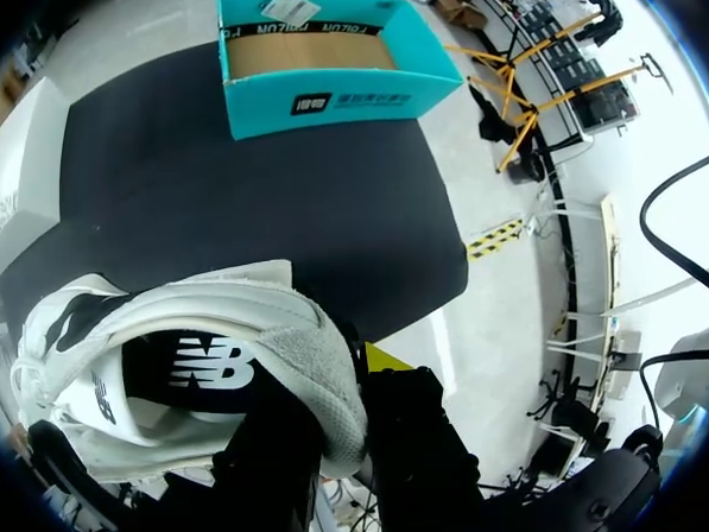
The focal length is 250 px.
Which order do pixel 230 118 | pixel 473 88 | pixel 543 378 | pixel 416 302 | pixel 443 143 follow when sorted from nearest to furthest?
pixel 230 118 < pixel 416 302 < pixel 443 143 < pixel 473 88 < pixel 543 378

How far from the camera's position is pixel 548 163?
6.760 feet

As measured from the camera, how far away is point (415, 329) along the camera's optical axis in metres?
1.385

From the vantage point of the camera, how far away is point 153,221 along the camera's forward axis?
30.6cm

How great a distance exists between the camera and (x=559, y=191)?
2085 millimetres

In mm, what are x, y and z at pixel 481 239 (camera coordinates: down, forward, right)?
(-180, 1602, 893)

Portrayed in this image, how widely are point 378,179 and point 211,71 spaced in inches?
16.14

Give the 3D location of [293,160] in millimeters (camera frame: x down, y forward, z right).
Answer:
(-177, 390, -102)

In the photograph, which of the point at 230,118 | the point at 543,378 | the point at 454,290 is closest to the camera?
the point at 230,118

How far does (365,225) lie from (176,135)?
38.1 centimetres

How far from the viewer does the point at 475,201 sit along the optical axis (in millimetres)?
1587

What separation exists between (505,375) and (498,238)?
1204 millimetres

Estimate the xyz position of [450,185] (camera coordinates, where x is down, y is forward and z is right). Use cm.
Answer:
(-51.7, 149.9, 63.0)

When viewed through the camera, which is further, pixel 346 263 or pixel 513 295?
pixel 513 295

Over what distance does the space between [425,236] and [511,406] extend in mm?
2477

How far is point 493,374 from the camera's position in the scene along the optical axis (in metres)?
1.700

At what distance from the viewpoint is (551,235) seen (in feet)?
6.727

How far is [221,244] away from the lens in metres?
0.350

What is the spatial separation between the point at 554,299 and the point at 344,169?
9.183 feet

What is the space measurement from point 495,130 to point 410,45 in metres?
1.808

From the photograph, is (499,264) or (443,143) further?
(499,264)

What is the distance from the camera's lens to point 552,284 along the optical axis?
206.1 centimetres

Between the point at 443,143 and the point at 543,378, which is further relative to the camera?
the point at 543,378
